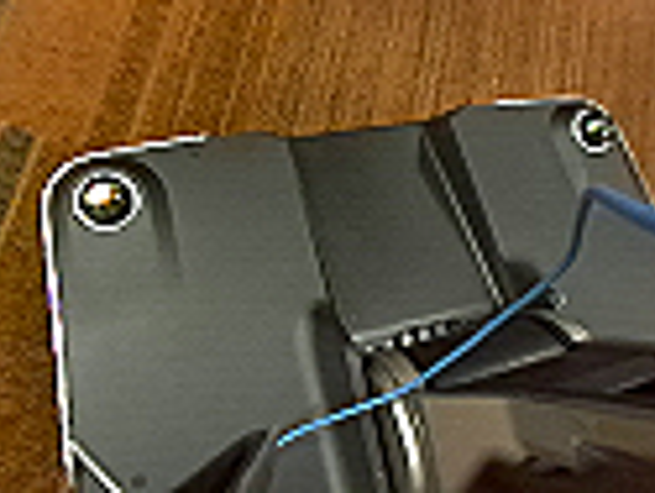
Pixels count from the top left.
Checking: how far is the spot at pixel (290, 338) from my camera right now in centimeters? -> 41.9 centimetres
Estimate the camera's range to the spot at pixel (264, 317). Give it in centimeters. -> 42.3 centimetres
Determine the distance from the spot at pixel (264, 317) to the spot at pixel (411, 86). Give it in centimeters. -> 59.9 centimetres
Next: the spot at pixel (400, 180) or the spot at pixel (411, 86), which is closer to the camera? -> the spot at pixel (400, 180)
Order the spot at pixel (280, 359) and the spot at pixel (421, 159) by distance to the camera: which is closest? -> the spot at pixel (280, 359)
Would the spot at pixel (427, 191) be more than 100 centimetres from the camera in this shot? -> no
